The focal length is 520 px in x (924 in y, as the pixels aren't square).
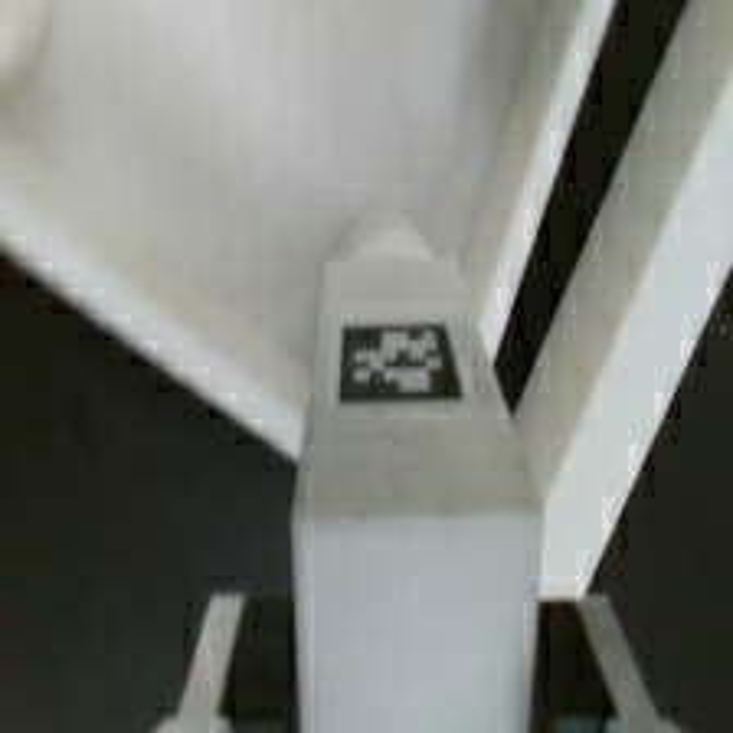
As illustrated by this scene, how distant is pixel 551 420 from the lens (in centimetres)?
14.7

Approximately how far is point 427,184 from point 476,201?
0.015 metres

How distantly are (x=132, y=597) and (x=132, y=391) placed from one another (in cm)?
3.9

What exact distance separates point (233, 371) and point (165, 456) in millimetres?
40

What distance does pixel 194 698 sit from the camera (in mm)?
72

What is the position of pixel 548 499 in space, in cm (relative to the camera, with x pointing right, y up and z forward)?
(4.8, -2.1, 14.0)

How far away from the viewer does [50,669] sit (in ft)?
0.550

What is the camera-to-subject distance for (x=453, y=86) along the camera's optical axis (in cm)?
14.6

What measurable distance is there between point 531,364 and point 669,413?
0.161 feet

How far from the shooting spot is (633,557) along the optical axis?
180mm

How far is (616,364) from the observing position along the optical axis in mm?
135

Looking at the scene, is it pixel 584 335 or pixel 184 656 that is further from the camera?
pixel 184 656

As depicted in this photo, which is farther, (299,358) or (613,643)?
(299,358)

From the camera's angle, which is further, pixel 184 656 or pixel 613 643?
pixel 184 656

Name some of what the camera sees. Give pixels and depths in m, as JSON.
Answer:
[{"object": "slab", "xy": [181, 181], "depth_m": 0.143}]

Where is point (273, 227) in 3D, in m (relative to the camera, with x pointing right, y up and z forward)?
(-0.028, 0.021, 0.148)

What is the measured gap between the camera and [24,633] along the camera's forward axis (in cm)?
16.5

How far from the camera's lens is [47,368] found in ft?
0.496
